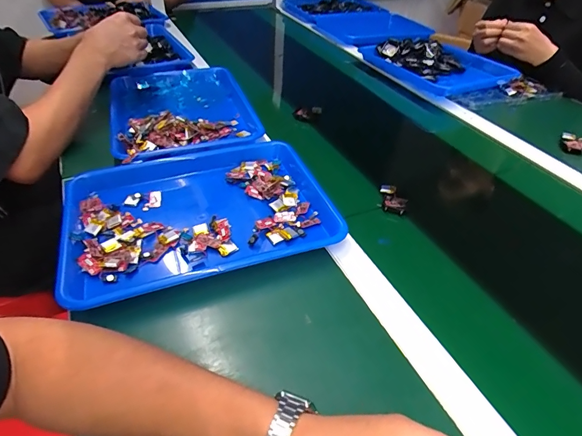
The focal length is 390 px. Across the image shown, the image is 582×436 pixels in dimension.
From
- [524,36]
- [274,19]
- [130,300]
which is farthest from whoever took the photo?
[274,19]

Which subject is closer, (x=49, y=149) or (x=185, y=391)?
(x=185, y=391)

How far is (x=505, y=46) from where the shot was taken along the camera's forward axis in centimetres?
87.9

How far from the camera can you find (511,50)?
0.878 metres

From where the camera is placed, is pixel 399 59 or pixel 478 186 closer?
pixel 399 59

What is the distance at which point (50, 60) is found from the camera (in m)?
0.849

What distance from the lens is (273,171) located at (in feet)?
1.941

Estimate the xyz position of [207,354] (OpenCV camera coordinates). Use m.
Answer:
(-0.081, 0.134, 0.377)

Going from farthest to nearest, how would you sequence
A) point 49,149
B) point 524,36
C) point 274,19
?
1. point 274,19
2. point 524,36
3. point 49,149

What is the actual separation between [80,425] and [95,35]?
580 millimetres

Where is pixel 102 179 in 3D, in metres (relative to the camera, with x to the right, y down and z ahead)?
(-0.267, -0.054, 0.547)

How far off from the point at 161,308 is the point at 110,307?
52 millimetres

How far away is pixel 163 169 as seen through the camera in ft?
1.908

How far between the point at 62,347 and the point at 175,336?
0.361ft

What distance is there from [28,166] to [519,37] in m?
0.997

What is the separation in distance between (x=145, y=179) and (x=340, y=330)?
14.19 inches

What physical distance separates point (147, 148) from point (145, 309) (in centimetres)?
28.9

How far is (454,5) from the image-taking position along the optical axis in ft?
6.607

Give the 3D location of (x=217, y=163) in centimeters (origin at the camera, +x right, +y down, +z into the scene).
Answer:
(-11.4, -8.4, 59.8)

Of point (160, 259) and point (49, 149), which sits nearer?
point (160, 259)

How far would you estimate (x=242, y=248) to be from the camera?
1.567 feet

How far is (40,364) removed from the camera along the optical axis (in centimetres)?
29.2

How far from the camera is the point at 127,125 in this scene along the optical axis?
2.287 ft
